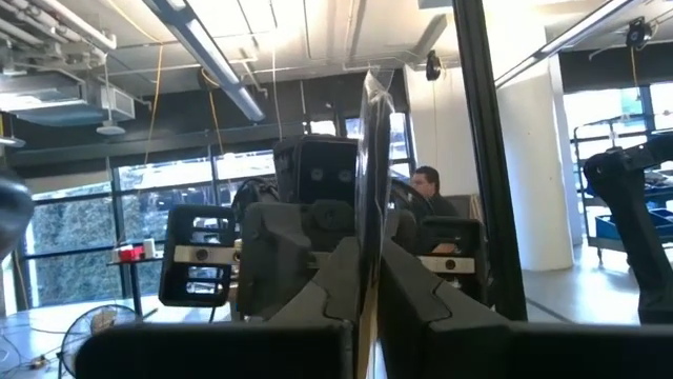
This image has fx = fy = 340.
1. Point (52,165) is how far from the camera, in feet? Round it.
Approximately 14 ft
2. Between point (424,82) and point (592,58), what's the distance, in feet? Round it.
Approximately 7 ft
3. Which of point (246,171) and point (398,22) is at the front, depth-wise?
Point (398,22)
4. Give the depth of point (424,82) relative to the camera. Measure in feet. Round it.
Approximately 14 ft
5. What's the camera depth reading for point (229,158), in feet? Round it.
Approximately 14 ft
